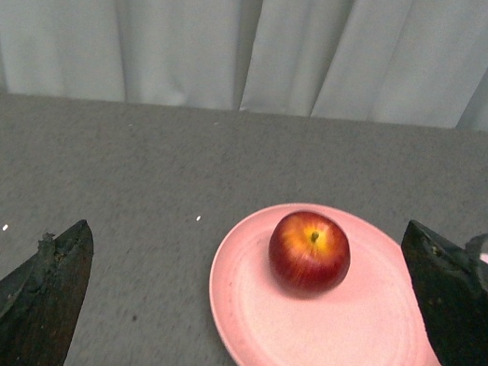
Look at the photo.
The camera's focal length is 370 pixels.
**the apple at pixel column 308, row 247 broader than 10 centimetres
a. Yes b. No**
b.

**Report the point-to-point distance between the plate at pixel column 357, row 332 and the apple at pixel column 308, row 247.
a. 14.7 centimetres b. 9.9 centimetres**
b.

